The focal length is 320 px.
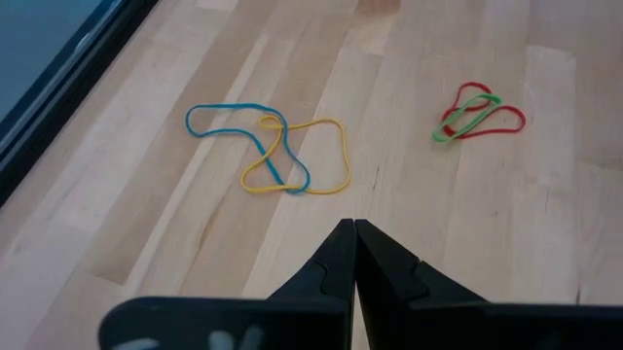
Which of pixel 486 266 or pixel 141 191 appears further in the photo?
pixel 141 191

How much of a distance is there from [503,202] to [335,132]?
0.16 m

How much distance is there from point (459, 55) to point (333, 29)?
139mm

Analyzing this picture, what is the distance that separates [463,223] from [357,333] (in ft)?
0.40

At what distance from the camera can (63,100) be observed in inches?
12.37

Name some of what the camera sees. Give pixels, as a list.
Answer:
- yellow band (268,155)

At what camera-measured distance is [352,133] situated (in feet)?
0.97

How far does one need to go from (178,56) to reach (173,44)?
22 millimetres

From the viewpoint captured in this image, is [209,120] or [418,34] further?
[418,34]

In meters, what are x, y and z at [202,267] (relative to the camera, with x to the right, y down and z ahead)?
(-0.089, 0.072, 0.252)

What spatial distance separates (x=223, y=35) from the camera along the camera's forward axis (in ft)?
1.17

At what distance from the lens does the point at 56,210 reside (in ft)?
0.92

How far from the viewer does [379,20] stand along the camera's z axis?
1.165 feet

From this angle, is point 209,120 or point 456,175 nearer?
point 456,175

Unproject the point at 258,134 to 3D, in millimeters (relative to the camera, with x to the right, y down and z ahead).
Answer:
(-53, -42, 301)

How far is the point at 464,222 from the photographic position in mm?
256

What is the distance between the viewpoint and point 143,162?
0.29m

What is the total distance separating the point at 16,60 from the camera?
351mm
